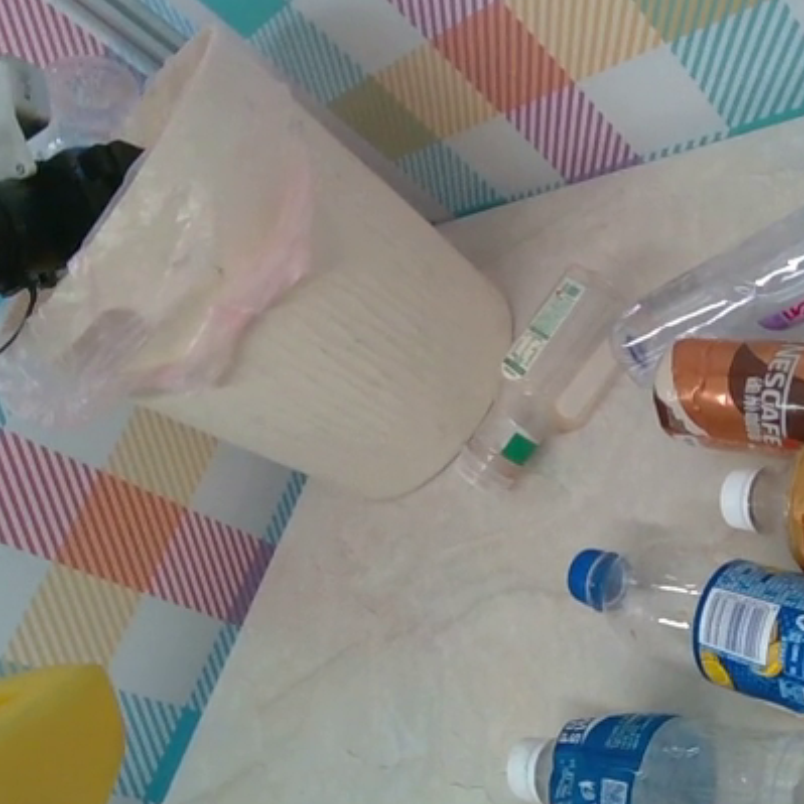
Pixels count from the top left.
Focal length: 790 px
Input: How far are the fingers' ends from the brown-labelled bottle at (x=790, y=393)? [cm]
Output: 31
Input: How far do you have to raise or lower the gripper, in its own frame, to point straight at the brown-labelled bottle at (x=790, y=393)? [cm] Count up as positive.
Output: -9
